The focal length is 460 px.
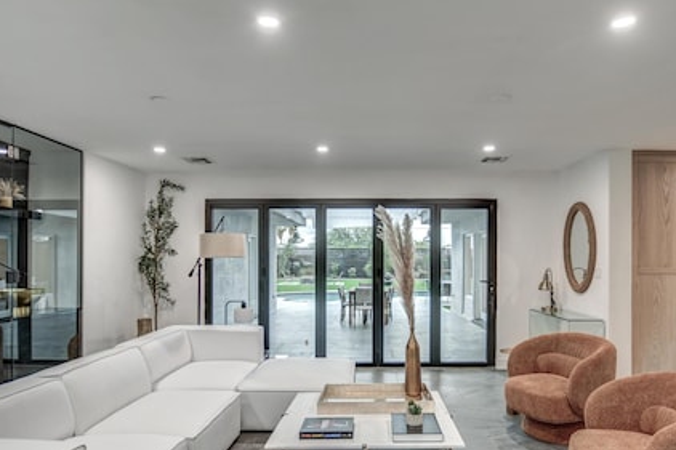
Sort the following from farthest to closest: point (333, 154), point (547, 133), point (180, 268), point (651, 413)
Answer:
point (180, 268)
point (333, 154)
point (547, 133)
point (651, 413)

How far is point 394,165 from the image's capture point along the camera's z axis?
18.8 feet

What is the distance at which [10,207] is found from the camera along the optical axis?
14.1 feet

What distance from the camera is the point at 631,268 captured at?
4485 mm

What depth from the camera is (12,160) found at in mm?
4360

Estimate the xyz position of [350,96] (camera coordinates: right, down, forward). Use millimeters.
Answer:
(101, -908, 3378)

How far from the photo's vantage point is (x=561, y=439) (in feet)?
10.7

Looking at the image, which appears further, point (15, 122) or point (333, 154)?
point (333, 154)

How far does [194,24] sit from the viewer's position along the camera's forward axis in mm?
2434

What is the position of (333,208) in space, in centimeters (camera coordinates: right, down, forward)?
(-3, -19, 610)

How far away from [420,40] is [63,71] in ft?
7.29

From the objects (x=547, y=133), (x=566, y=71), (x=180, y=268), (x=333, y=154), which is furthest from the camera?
(x=180, y=268)

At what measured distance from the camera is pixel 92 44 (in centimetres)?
268

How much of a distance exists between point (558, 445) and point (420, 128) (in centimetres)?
283

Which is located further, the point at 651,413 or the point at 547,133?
the point at 547,133

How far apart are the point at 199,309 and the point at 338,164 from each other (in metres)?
2.59

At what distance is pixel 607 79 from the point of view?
2900 millimetres

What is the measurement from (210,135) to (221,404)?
2.52 meters

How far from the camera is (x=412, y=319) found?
10.1 feet

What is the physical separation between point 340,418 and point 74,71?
2.71 m

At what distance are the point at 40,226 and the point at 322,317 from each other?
3202 mm

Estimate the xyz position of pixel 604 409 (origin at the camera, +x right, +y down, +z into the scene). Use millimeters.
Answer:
(1553, 1070, 2471)

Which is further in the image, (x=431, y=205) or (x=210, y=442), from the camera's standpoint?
(x=431, y=205)
